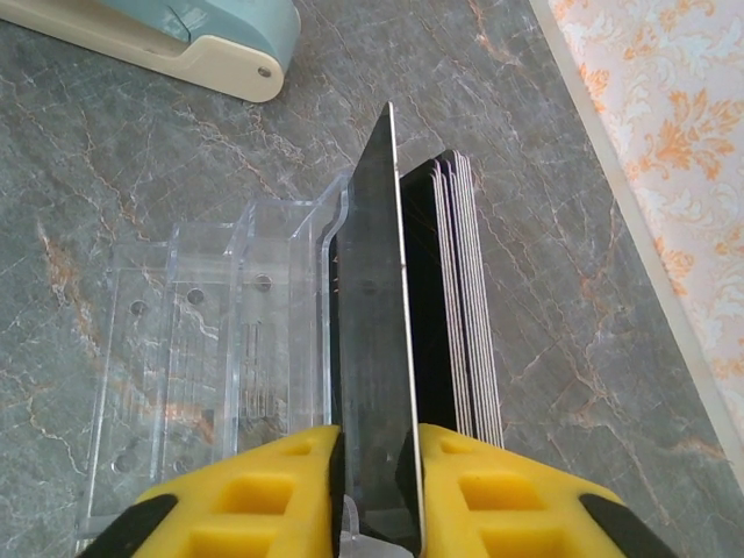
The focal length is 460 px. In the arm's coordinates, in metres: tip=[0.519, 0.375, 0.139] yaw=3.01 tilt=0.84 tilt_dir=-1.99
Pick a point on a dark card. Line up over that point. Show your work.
Dark card: pixel (372, 349)
Spot straight below the gripper: (378, 446)
Offset right in the image ~ -0.001 m
Offset up in the image ~ 0.020 m
Image right, in the arm's axes = (cos(yaw), sin(yaw)) = (cos(3.01), sin(3.01)) = (-0.991, 0.131)
Image up, in the arm's axes = (-sin(yaw), cos(yaw)) = (-0.131, -0.991)
Move = offset right * image right + offset up * image up = -0.001 * (-0.991, 0.131) + 0.020 * (-0.131, -0.991) = (-0.002, -0.020) m
Target = tip + move = (0.519, 0.375) + (-0.002, -0.020) = (0.517, 0.355) m
Distance to move = sqrt((-0.002)**2 + (-0.020)**2) = 0.02010 m
Lined up already (within 0.02 m)? 0.02010 >= 0.02, so no
